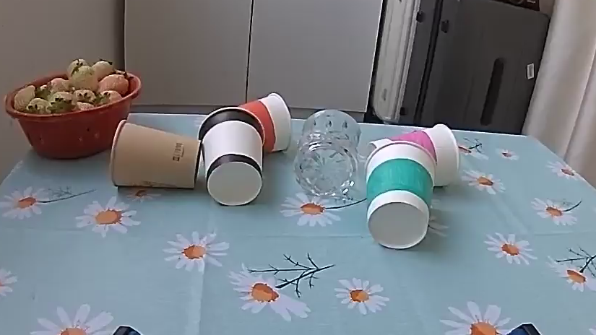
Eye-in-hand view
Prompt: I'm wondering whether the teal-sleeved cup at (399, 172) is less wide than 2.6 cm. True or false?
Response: False.

